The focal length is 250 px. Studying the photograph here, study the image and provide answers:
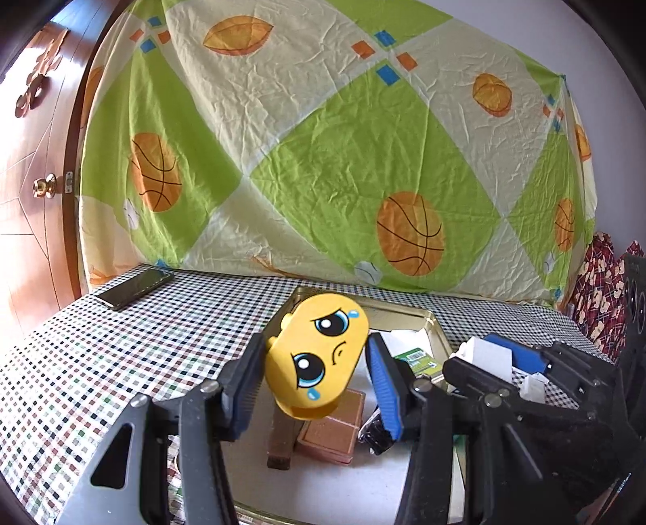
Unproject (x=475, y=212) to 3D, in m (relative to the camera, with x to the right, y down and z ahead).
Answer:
(0.331, -0.131, 0.421)

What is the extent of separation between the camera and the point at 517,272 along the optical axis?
1.538 feet

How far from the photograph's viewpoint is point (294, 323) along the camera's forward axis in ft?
0.38

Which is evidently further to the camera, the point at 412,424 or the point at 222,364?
the point at 222,364

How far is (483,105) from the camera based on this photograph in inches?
13.49

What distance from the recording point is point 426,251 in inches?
17.53

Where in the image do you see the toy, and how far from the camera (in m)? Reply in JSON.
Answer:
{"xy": [317, 355], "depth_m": 0.104}

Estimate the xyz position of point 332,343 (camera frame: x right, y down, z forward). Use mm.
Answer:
(8, 30, 108)

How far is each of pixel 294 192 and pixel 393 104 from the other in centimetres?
25.0

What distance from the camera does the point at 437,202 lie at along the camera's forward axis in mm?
414

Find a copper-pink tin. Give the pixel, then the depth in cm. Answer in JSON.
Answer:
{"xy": [332, 432], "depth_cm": 15.4}

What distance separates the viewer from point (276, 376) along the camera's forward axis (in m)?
0.10

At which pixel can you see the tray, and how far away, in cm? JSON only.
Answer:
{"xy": [437, 329], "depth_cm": 27.4}

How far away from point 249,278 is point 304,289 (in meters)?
0.18

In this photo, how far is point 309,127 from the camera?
0.36m

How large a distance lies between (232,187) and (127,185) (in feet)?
0.79

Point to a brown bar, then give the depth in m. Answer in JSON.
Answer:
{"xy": [280, 440], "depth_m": 0.135}

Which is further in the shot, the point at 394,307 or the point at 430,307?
the point at 430,307

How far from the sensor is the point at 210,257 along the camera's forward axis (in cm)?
44.5

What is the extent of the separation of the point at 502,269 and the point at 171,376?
655mm

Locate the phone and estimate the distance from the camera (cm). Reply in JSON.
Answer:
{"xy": [135, 288], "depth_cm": 34.4}

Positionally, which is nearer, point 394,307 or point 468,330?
point 394,307
